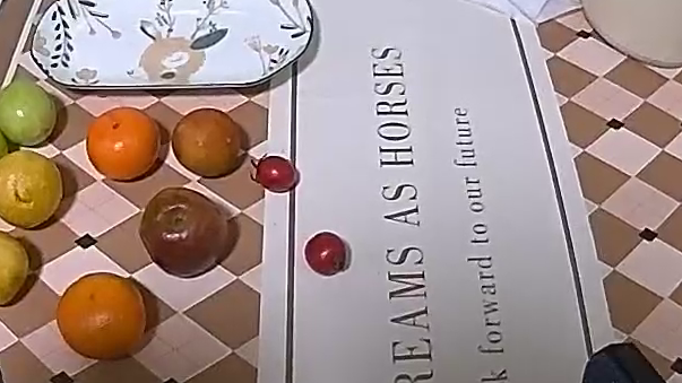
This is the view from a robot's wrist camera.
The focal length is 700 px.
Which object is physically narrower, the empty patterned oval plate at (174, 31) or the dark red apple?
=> The dark red apple
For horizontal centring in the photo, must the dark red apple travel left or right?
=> Right
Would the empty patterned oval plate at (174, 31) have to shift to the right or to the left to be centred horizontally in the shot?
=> Right
